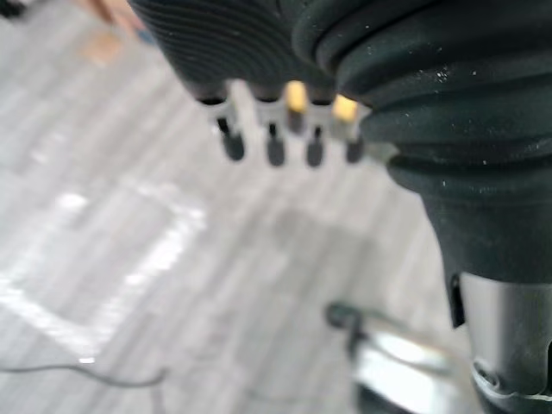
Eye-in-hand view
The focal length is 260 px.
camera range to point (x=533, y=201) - 4.1 inches
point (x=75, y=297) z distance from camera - 23.8 inches
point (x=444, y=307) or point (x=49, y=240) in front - point (x=444, y=307)
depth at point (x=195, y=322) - 22.6 inches
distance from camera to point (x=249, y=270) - 23.6 inches
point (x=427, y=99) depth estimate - 3.3 inches
